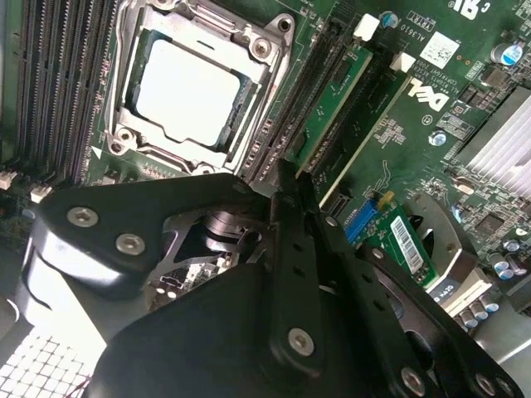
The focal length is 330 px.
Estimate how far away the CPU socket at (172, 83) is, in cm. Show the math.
Real size ≈ 7.7 cm
Endpoints: (113, 74), (272, 98)
Size in the image = √((272 - 113)² + (98 - 74)²) = 161 px
Depth = focal length · real size / size in the image = 330 · 7.7 / 161 = 15.8 cm
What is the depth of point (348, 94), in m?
0.14
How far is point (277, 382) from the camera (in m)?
0.06
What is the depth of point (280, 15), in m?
0.14
